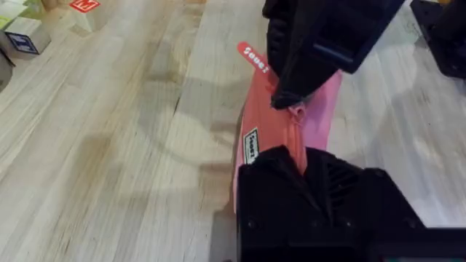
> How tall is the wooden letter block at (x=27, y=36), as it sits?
Approx. 2.9 centimeters.
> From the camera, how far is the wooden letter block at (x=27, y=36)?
Approx. 31.2 centimeters.
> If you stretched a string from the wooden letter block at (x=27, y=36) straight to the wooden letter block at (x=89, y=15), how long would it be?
Approx. 7.7 centimeters.
